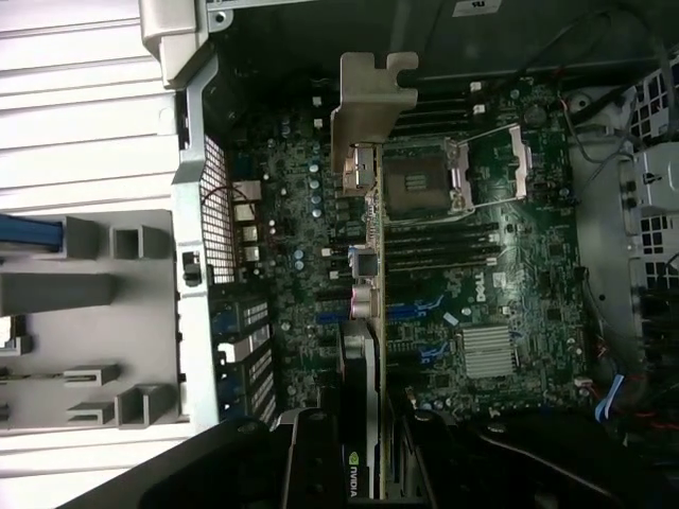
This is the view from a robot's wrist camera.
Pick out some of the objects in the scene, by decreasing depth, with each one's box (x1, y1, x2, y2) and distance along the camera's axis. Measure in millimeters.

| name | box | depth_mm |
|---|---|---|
| blue plastic part | [316, 312, 348, 326] | 379 |
| blue plastic part | [387, 304, 418, 315] | 379 |
| green motherboard | [231, 80, 587, 417] | 378 |
| blue plastic part | [420, 341, 450, 364] | 375 |
| silver heat sink | [463, 326, 515, 379] | 372 |
| blue plastic part | [0, 214, 64, 251] | 353 |
| blue plastic part | [595, 374, 625, 422] | 284 |
| blue plastic part | [220, 404, 247, 421] | 273 |
| blue plastic part | [211, 311, 238, 334] | 271 |
| blue plastic part | [216, 376, 244, 405] | 270 |

